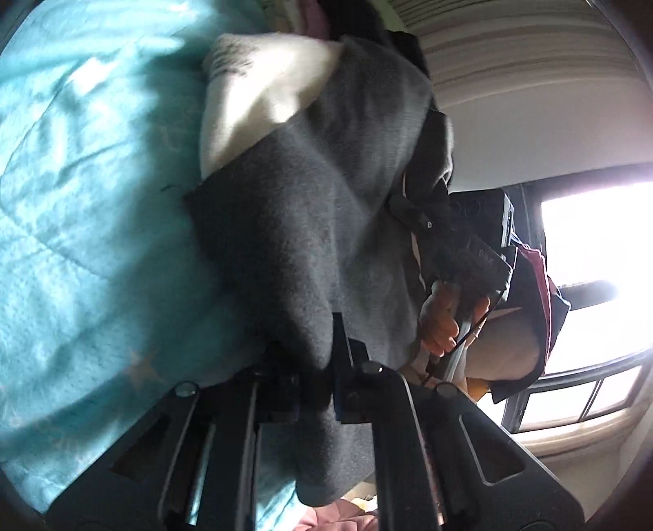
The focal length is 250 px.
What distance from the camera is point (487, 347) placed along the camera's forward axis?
1.207 ft

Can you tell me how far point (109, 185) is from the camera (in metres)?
0.081

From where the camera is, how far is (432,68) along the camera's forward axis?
25.52 inches

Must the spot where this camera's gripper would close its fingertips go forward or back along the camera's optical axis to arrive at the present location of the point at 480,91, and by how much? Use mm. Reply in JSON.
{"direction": "forward", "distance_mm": 477}

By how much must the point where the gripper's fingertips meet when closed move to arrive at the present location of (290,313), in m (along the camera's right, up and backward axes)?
(-0.009, 0.014, 0.036)

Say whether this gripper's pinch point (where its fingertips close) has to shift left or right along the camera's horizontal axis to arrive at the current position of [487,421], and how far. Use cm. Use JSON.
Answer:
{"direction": "right", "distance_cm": 5.2}

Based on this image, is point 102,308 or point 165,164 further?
point 165,164

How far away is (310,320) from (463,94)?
3.231 ft

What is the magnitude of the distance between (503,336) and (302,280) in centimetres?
45.2

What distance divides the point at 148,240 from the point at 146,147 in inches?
1.86

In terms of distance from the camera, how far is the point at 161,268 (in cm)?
9.8

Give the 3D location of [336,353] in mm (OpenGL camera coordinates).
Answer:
(8, -38, -94)

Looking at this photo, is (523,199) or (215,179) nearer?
(215,179)

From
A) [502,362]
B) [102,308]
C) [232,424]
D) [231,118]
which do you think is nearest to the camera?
[232,424]

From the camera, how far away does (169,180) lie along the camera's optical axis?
0.103 metres

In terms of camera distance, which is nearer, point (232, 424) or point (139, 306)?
point (232, 424)

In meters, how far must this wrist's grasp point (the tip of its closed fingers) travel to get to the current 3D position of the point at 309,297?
0.037

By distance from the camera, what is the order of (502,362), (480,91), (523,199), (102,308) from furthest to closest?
(523,199) → (480,91) → (502,362) → (102,308)

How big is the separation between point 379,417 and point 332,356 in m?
0.039

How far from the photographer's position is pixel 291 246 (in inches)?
3.92

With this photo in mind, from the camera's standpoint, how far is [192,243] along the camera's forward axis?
109 millimetres

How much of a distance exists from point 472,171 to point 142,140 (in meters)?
1.072

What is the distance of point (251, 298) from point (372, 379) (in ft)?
0.188

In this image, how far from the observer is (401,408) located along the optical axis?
6.1cm

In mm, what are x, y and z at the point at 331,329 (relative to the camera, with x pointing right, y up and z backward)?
(7, -30, -104)

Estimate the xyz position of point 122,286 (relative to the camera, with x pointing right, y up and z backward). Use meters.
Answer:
(-0.083, -0.012, -0.084)

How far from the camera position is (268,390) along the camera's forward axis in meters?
0.077
